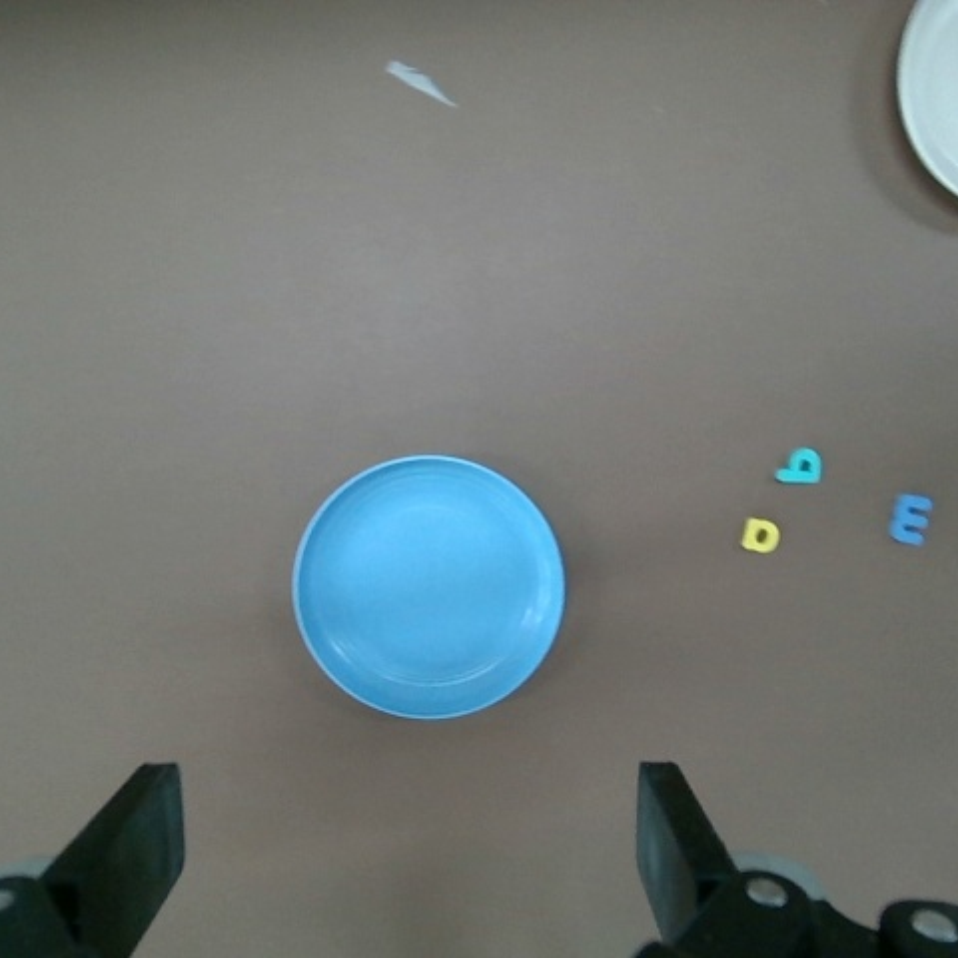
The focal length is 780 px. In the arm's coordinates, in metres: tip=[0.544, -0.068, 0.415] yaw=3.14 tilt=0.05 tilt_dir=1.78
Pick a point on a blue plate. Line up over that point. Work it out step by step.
Blue plate: pixel (426, 587)
Going straight down, the gripper lands at: (441, 495)
Offset right in the picture ≈ -0.014 m
Offset up in the picture ≈ -0.070 m
Picture right, in the arm's axes = (cos(yaw), sin(yaw)) = (cos(3.14), sin(3.14)) = (-1.000, 0.002)
Picture up, in the arm's axes = (-sin(yaw), cos(yaw)) = (-0.002, -1.000)
Move = offset right * picture right + offset up * picture up = -0.014 * (-1.000, 0.002) + (-0.070) * (-0.002, -1.000) = (0.014, 0.070) m
Goal = tip + move = (0.544, -0.068) + (0.014, 0.070) = (0.558, 0.002) m
Length of the move = sqrt(0.014^2 + 0.070^2) = 0.071 m
Lined up before the move (within 0.02 m)? 0.071 >= 0.02, so no
